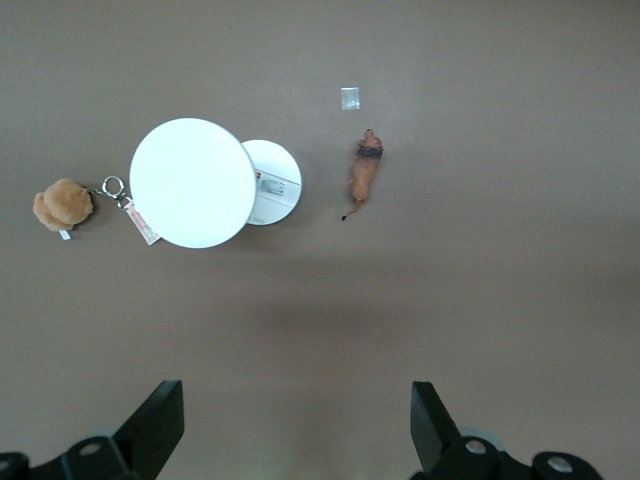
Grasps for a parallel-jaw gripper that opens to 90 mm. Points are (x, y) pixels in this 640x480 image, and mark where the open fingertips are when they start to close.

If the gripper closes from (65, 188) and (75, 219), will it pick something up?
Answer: No

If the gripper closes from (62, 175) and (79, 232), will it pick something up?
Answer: Yes

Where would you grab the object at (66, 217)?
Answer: [[44, 185], [89, 227]]

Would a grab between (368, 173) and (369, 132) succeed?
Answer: No

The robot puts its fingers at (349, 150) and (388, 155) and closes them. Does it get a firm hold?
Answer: Yes

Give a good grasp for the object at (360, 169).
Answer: [[341, 154], [392, 169]]

